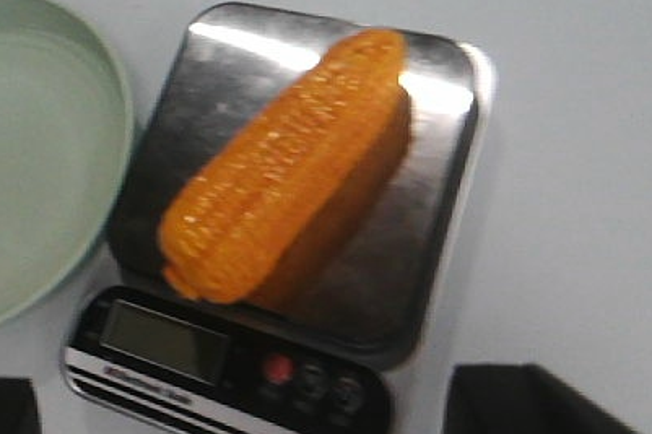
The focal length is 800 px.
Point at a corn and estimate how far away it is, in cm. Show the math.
Location: (257, 221)
Edges: (182, 294), (398, 84)
Size in pixels = sqrt((398 - 182)^2 + (294 - 84)^2) = 301 px
Actual size ≈ 11.8 cm
Distance from the camera = focal length * actual size / size in pixels = 800 * 11.8 / 301 = 31.4 cm
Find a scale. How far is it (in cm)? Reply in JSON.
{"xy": [283, 389], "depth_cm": 31.9}
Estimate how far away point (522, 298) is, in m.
0.33
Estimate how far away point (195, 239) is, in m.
0.29
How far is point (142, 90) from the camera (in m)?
0.42
